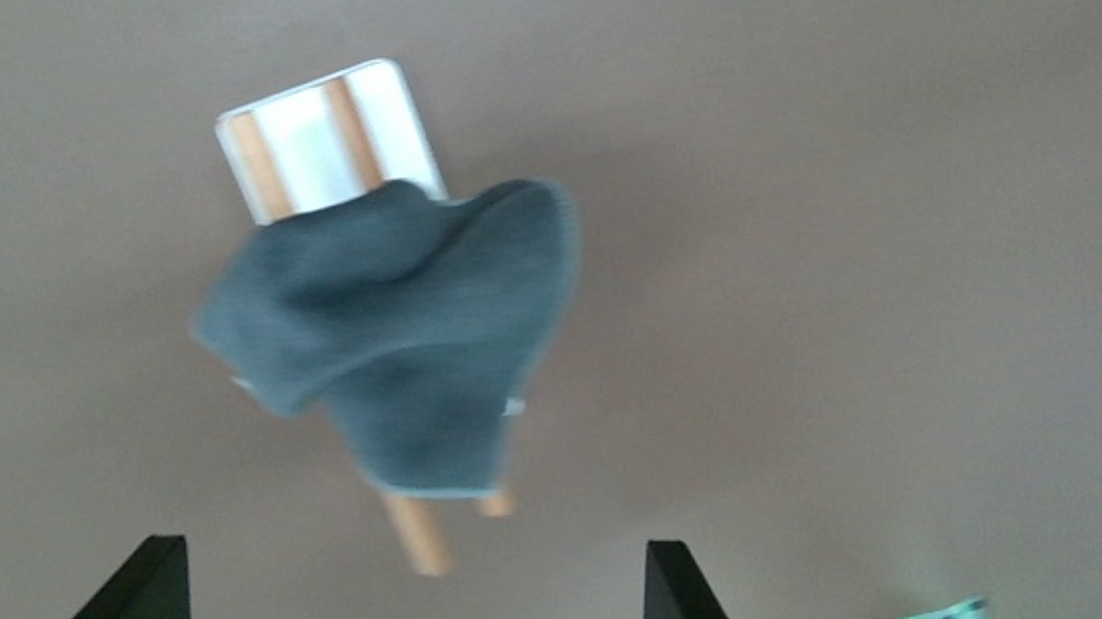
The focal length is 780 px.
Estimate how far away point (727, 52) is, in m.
0.46
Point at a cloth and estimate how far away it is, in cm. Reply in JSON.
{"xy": [404, 308], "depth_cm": 34.4}
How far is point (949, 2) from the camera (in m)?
0.47
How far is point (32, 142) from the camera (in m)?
0.43
